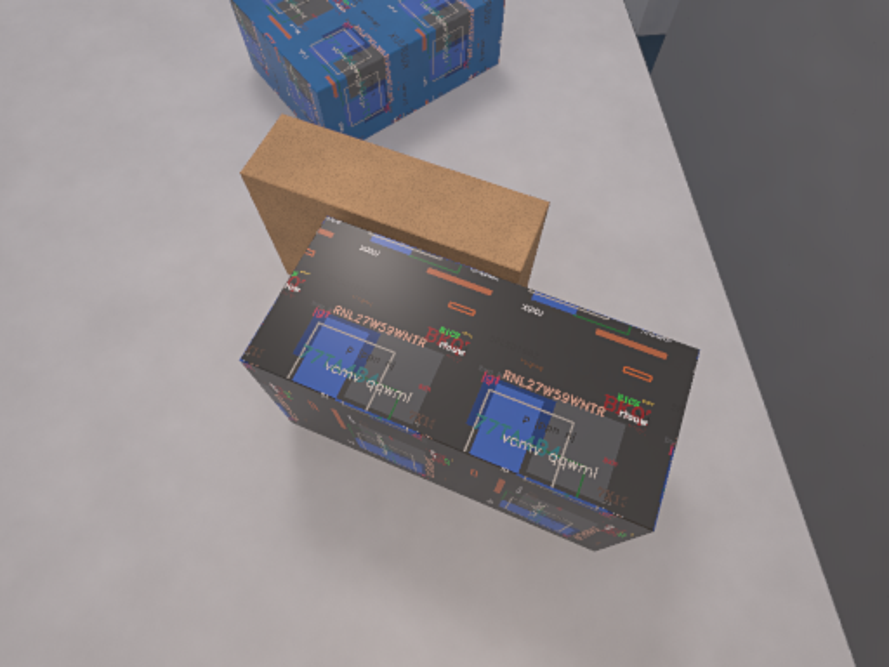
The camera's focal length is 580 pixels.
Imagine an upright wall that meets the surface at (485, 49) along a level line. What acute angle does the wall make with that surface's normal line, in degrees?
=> 90
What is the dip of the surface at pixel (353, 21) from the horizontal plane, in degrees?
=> 0
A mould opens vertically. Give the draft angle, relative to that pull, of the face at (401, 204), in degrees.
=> 90
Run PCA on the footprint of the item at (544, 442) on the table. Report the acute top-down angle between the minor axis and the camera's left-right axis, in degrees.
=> 68
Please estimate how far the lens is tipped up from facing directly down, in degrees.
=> 25
